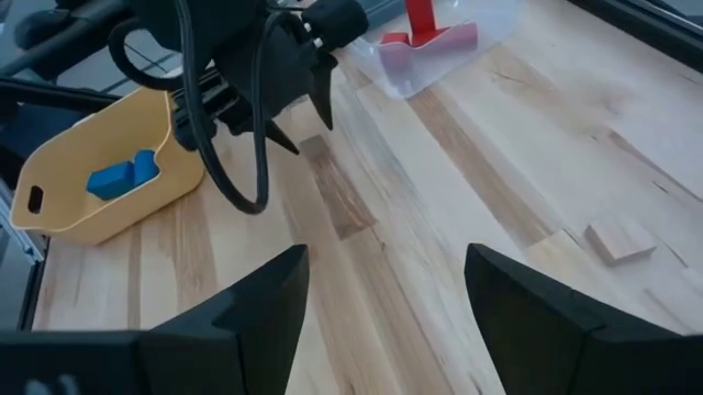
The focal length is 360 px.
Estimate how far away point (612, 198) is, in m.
0.285
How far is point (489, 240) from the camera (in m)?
0.297
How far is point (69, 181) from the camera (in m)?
0.462
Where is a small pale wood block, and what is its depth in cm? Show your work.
Location: (621, 240)
Endpoints: (601, 255), (637, 223)
Size in the image = sqrt((637 - 601)^2 + (255 - 223)^2) = 48 px
Physical size: about 3.5 cm
Distance from the camera = focal length * physical size / size in the image = 360 * 3.5 / 48 = 26.2 cm
